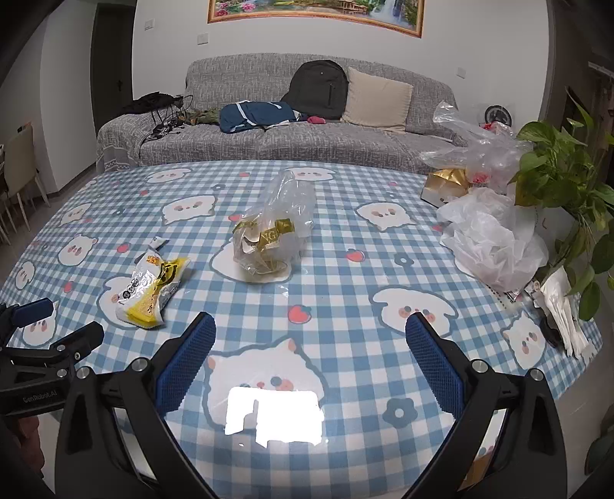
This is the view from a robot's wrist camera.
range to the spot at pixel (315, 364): 19.4 cm
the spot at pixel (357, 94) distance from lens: 118.5 cm
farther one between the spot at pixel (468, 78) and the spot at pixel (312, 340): The spot at pixel (468, 78)
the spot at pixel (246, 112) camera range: 104.9 cm
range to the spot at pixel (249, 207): 37.6 cm
